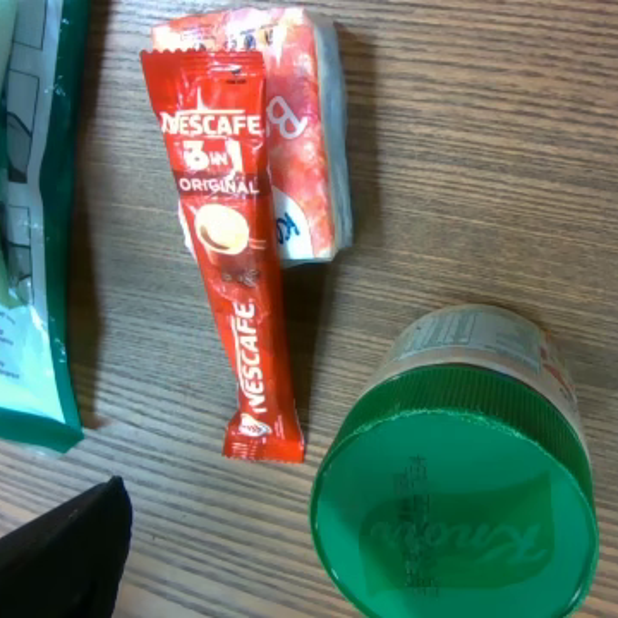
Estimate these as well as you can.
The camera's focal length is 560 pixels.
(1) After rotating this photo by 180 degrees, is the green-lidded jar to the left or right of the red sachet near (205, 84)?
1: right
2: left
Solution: 2: left
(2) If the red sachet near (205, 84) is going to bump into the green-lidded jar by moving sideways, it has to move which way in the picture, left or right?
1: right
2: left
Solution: 1: right
